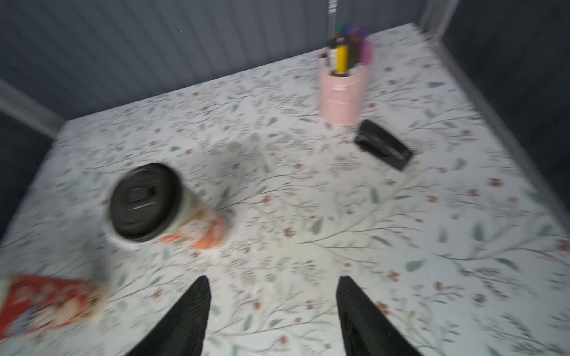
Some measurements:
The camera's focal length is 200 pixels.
The black stapler at 375,140 is approximately 1.8 inches in width.
